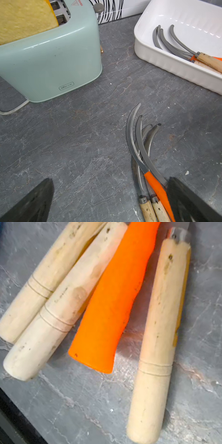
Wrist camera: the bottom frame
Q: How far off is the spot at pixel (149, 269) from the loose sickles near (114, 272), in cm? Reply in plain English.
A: 3 centimetres
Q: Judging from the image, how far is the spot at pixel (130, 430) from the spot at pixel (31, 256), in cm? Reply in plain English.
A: Around 16 centimetres, point to point.
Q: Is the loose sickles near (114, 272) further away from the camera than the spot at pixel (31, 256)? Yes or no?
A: No.
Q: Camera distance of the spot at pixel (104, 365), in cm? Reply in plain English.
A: Around 18 centimetres.
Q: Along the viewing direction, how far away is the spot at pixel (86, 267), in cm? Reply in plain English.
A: Looks like 19 centimetres.
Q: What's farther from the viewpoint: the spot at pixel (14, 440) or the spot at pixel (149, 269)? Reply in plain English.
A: That would be the spot at pixel (14, 440).
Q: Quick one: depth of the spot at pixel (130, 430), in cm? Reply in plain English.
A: Maybe 18 centimetres.
